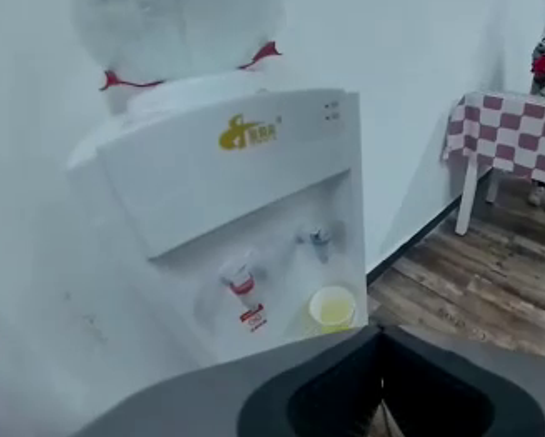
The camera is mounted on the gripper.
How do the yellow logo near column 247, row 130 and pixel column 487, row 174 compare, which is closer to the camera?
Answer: the yellow logo near column 247, row 130
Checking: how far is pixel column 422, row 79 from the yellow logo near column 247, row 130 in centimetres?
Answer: 79 centimetres
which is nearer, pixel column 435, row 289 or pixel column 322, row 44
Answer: pixel column 322, row 44
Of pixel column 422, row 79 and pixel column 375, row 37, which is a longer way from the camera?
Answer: pixel column 422, row 79
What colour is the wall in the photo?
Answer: The wall is white.
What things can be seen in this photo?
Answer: Water dispenser, cup, table with checked cloth, wooden floor, gripper
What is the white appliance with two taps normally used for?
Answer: Dispensing drinking water
